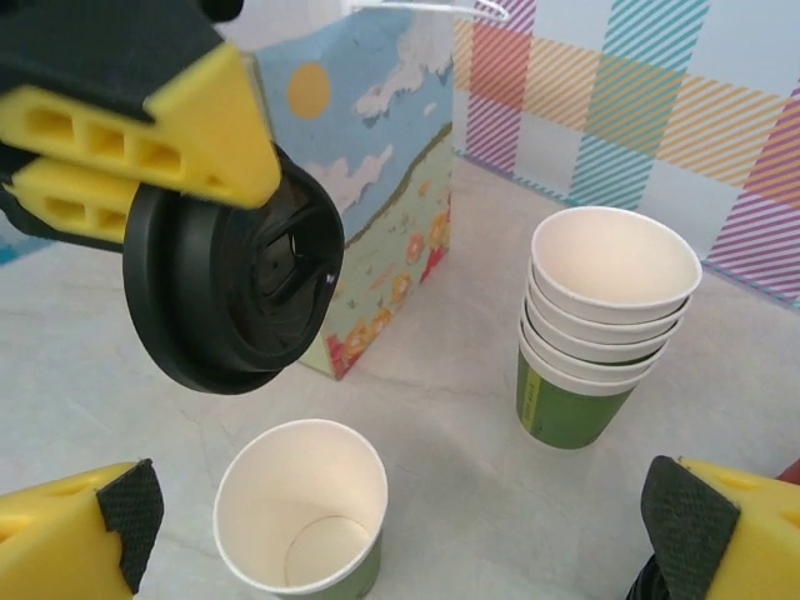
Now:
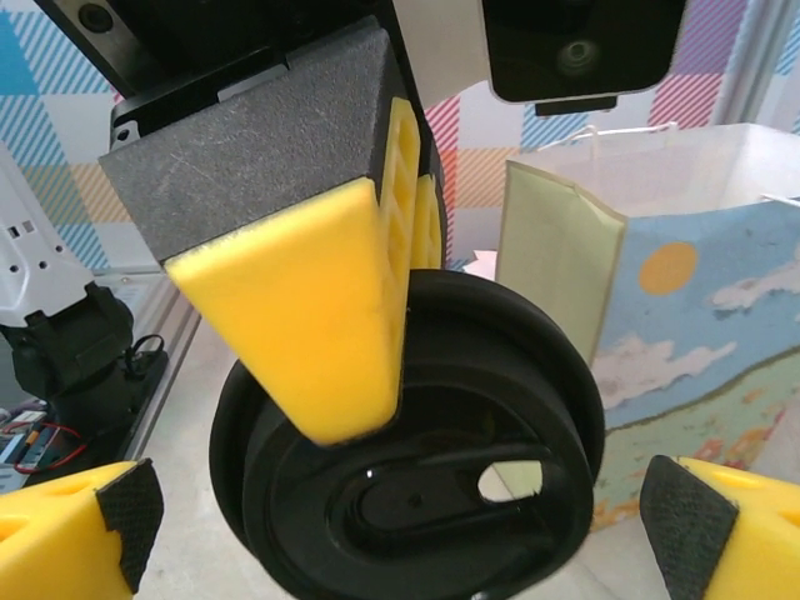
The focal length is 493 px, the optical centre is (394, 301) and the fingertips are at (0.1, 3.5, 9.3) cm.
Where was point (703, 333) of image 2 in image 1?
[363, 143]
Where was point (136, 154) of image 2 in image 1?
out of view
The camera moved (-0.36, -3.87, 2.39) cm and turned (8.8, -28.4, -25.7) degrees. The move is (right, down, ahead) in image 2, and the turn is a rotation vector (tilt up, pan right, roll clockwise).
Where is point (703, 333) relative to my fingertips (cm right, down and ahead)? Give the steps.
Same point in image 1: (363, 143)
Lens distortion: small
With the camera's turn undone = (363, 143) rotated by (-8.8, 28.4, 25.7) degrees = (675, 268)
Shift in y = 268 − 333 = -65 px
Pixels from centre = 268 − 301 = -33 px
Depth = (focal length × move down − pixels from centre × move ahead) ÷ shift = (493 × (-3.87) − (-33) × 2.39) ÷ (-65) = (-1907.91 − (-78.87)) ÷ (-65) = -1829.04 ÷ (-65) = 28.1 cm
Right of the camera ≈ 17.8 cm
Down from the camera ≈ 1.8 cm
From the fingertips = (right, down, depth) − fingertips = (17.8, 1.8, 28.1) − (0.1, 3.5, 9.3) = (17.7, -1.7, 18.8) cm
Is that point where the fingertips would close? no
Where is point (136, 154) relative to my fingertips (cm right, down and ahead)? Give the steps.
Same point in image 1: out of view, so can't triangulate
Depth ≈ 8.8 cm
Right of the camera = (x − centre x) × depth ÷ focal length = (136 − 394) × 8.8 ÷ 493 = -4.6 cm
Down from the camera = (y − centre y) × depth ÷ focal length = (154 − 301) × 8.8 ÷ 493 = -2.6 cm
From the fingertips = (right, down, depth) − fingertips = (-4.6, -2.6, 8.8) − (0.1, 3.5, 9.3) = (-4.7, -6.1, -0.5) cm
Is that point where the fingertips would close? no
